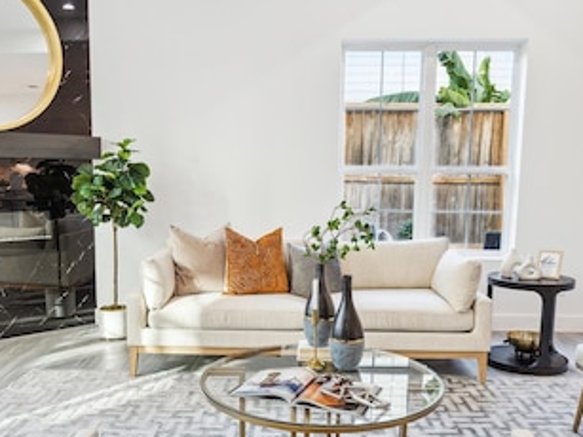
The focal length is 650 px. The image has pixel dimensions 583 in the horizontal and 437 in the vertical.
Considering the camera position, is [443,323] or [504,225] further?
[504,225]

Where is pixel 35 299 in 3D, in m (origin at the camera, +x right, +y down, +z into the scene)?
(-1.92, 0.61, 4.85)

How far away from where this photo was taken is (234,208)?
5.06 m

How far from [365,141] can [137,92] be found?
1.77 metres

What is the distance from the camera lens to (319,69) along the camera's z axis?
5.01m

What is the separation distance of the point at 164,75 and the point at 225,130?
1.98 ft

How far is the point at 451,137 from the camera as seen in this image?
202 inches

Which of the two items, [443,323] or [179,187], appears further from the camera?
[179,187]

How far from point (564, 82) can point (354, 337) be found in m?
3.38

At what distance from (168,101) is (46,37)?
961 mm

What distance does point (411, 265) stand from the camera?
429 cm

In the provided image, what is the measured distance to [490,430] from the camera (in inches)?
117

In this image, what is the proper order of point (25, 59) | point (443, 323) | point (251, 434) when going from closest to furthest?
point (251, 434)
point (443, 323)
point (25, 59)

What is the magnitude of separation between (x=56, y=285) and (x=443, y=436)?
3.27m

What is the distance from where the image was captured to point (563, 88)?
492 centimetres

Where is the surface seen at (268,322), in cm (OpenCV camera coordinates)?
(-13, 61, 378)

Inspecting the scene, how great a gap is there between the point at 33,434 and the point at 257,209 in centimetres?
257

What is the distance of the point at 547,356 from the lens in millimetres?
3903

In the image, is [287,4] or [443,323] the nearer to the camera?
[443,323]

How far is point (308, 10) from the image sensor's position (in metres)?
4.98

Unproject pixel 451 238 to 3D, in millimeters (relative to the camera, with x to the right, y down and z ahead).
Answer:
(1272, 168, 5219)

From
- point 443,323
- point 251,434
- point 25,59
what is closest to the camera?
point 251,434

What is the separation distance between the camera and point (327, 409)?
2.05 meters
